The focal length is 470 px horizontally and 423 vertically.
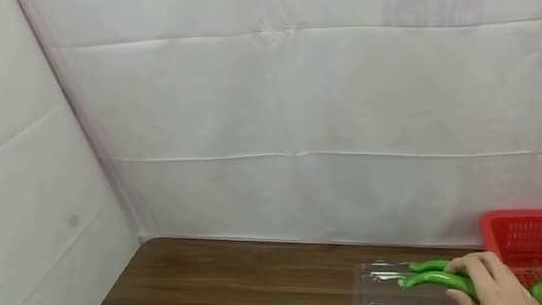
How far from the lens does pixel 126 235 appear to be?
0.820 metres

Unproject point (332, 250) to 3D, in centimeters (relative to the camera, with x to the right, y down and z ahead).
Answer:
(10.4, 18.6, 78.9)

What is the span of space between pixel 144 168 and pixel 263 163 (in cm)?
19.1

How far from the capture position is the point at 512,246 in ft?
2.145

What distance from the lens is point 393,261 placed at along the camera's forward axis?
741 millimetres

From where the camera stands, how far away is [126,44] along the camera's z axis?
2.008ft

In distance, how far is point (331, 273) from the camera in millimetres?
735

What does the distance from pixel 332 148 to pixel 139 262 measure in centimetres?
40.6

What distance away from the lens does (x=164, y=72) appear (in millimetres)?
629

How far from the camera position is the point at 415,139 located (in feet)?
1.992

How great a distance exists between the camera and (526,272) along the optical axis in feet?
2.154

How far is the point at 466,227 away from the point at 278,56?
0.412 meters

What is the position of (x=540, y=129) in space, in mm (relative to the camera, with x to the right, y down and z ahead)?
(355, -35, 568)

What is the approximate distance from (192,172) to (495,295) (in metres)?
0.479

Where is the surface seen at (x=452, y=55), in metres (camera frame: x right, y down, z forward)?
(0.213, -0.127, 0.524)

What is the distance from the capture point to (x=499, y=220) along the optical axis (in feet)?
2.127
